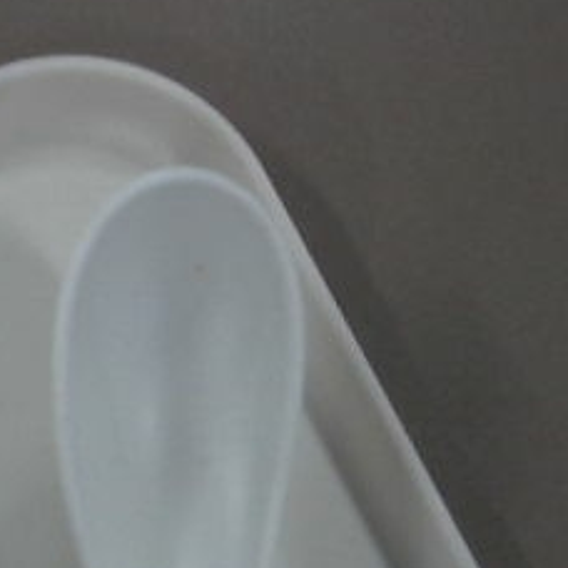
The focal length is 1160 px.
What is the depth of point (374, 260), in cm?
20.5
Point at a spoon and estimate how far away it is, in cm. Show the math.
Position in the image: (185, 434)
Opposite edges: (71, 524), (282, 524)
Apparent size = 282 - 71 = 211 px
Physical size ≈ 3.4 cm
Distance = focal length × physical size / apparent size = 1160 × 3.4 / 211 = 18.7 cm
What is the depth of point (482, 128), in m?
0.214
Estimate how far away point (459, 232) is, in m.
0.208
